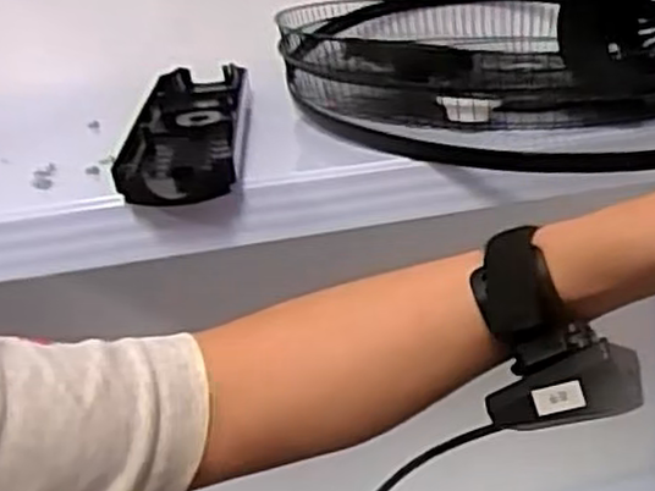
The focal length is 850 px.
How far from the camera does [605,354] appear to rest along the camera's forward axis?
36.0cm

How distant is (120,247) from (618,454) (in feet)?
3.440

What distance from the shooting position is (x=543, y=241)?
0.369m

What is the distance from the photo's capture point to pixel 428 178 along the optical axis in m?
0.754

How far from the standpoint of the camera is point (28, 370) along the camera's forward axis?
380 millimetres

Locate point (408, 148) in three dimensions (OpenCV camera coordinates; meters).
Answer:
(0.072, -0.082, 0.747)

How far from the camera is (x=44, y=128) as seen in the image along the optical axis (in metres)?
0.917

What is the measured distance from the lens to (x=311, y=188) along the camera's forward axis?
0.732m

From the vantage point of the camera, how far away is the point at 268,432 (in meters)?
0.417

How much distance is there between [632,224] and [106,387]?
0.235 m

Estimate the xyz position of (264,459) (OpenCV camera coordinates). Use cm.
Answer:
(-3.0, 10.8, 43.4)

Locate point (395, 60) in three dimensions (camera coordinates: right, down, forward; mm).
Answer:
(67, -172, 831)

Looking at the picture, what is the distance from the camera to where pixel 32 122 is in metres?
0.938

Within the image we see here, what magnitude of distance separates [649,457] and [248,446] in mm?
1198

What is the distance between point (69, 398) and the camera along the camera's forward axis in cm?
37.6
